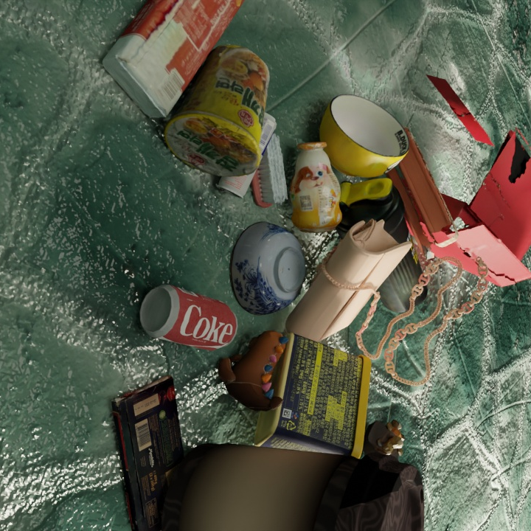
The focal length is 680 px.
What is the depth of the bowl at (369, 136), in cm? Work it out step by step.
Opposite edges: (319, 137), (408, 137)
Real size ≈ 11.5 cm
Size in the image = 408 - 319 = 89 px
Distance from the camera = focal length × real size / size in the image = 680 × 11.5 / 89 = 87.9 cm
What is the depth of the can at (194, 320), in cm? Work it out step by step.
Opposite edges: (140, 306), (237, 328)
Real size ≈ 10.1 cm
Size in the image = √((237 - 140)² + (328 - 306)²) = 99 px
Distance from the camera = focal length × real size / size in the image = 680 × 10.1 / 99 = 69.4 cm
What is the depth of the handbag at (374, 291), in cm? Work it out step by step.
Opposite edges: (334, 247), (472, 310)
Real size ≈ 17.9 cm
Size in the image = √((472 - 334)² + (310 - 247)²) = 152 px
Distance from the camera = focal length × real size / size in the image = 680 × 17.9 / 152 = 80.1 cm
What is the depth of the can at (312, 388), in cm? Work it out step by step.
Opposite edges: (320, 342), (307, 451)
Real size ≈ 12.7 cm
Size in the image = √((320 - 307)² + (451 - 342)²) = 110 px
Distance from the camera = focal length × real size / size in the image = 680 × 12.7 / 110 = 78.5 cm
